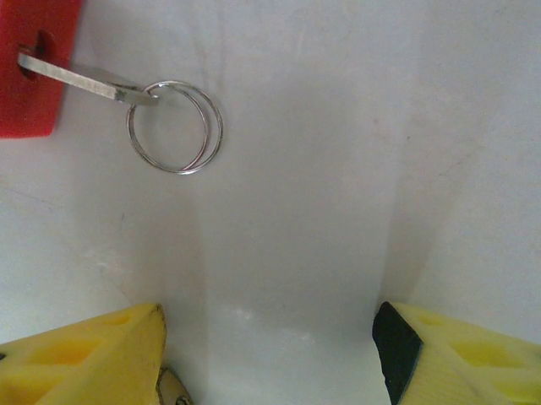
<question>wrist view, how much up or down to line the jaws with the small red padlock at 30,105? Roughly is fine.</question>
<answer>Offset is 58 mm up.</answer>
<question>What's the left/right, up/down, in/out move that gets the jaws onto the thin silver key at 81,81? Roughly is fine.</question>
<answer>39 mm left, 64 mm up and 0 mm forward, relative to the hand.</answer>
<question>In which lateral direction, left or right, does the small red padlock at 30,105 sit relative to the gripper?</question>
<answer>From what I can see, left.</answer>
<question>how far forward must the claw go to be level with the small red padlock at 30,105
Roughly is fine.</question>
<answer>Around 8 mm to go.</answer>
